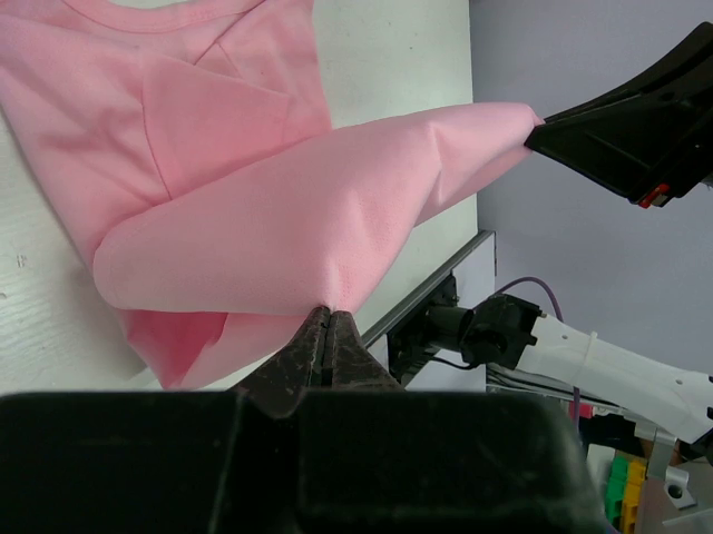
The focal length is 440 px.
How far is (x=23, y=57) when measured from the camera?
207 millimetres

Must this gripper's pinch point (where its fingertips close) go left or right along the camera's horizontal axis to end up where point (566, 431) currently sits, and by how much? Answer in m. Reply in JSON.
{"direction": "right", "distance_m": 0.022}

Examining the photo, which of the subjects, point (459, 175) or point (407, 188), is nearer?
point (407, 188)

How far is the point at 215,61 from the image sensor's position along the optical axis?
303 millimetres

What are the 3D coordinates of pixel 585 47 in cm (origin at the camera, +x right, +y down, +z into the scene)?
(34.4, -32.5, 62.7)

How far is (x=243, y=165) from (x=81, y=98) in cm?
11.9

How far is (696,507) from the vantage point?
0.819 meters

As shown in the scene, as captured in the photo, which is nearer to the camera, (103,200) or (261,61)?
(103,200)

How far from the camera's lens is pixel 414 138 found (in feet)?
0.689

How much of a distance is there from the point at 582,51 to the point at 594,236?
28.8 cm

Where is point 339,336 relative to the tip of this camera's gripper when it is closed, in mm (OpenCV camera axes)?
(3, 0, -35)

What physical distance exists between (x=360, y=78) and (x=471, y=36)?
1.178 feet

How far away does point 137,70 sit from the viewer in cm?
25.5

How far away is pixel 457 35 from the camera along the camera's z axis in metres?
0.616

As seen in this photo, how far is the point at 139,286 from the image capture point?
21.0cm

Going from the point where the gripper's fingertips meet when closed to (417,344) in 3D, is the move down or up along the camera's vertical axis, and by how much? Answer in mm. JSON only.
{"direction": "down", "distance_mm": 85}

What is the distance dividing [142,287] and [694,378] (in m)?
0.556

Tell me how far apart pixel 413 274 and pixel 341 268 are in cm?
44.7

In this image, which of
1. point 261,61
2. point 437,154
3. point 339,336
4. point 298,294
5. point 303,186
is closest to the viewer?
point 339,336

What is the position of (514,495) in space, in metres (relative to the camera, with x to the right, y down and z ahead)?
(0.011, 0.015, 0.030)

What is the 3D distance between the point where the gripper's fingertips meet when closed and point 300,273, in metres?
0.021

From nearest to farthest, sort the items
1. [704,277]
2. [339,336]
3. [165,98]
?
[339,336], [165,98], [704,277]

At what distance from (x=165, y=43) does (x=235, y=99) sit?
0.059 meters

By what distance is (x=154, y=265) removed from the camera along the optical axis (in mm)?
200

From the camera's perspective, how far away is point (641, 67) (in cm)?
60.2

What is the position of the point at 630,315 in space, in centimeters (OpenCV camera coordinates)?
(48.6, 7.6, 74.6)

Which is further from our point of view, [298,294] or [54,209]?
[54,209]
